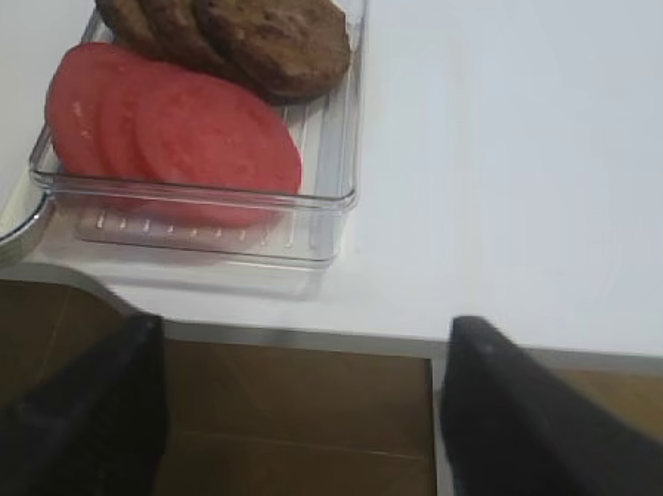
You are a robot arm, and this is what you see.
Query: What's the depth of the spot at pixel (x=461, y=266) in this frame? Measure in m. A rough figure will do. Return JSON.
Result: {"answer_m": 0.34}
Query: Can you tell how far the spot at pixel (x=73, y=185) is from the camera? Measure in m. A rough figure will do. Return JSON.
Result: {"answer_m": 0.29}
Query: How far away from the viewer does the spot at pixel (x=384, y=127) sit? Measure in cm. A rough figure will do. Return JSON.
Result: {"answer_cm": 38}
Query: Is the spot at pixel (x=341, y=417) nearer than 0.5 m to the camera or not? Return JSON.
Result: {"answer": false}
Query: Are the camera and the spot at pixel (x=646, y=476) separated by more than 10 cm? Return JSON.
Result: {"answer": false}
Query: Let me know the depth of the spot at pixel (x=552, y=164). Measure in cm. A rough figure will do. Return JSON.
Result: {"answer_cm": 37}
